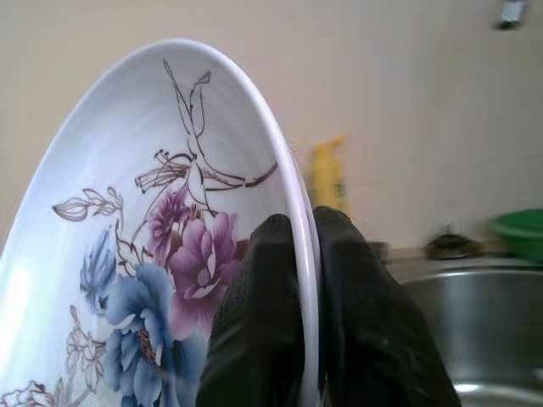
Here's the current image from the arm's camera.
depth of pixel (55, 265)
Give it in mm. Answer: 196 mm
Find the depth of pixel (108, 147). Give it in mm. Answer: 182 mm
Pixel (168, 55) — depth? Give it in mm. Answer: 129 mm
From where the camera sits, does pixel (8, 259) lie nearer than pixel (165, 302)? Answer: no
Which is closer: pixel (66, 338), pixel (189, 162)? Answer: pixel (189, 162)
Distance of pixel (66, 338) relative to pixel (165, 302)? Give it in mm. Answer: 81 mm
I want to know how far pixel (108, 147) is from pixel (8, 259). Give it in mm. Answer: 90 mm
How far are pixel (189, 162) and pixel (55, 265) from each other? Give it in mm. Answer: 114 mm
